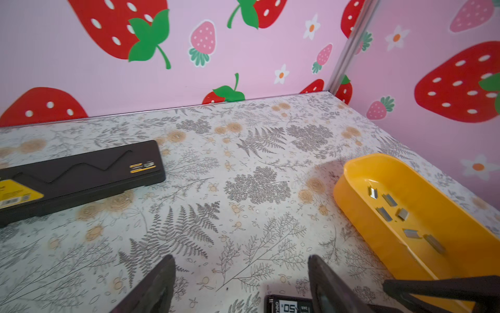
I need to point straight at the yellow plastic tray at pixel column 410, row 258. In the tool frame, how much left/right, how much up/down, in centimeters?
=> Right 22.1 cm, then down 11.6 cm
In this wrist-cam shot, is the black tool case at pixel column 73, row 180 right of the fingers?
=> No
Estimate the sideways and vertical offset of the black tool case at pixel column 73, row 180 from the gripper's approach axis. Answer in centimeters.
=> Left 26.3 cm, then down 5.7 cm
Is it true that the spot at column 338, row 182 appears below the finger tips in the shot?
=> No
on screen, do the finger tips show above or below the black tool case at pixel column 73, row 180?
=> Below
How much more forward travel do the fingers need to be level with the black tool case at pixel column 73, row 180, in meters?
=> 0.177 m
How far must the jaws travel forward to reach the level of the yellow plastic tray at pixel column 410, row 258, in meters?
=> 0.088 m
